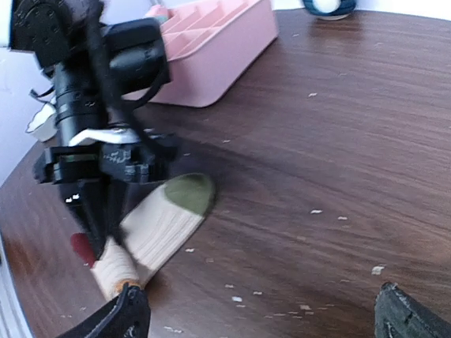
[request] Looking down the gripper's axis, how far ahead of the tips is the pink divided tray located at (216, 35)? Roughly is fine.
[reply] Looks like 11 in.
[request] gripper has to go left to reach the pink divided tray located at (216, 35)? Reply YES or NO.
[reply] YES
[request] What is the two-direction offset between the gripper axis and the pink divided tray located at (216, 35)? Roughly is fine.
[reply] You'd move 2 in left and 4 in up.
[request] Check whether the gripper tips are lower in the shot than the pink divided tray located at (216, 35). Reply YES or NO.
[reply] YES.
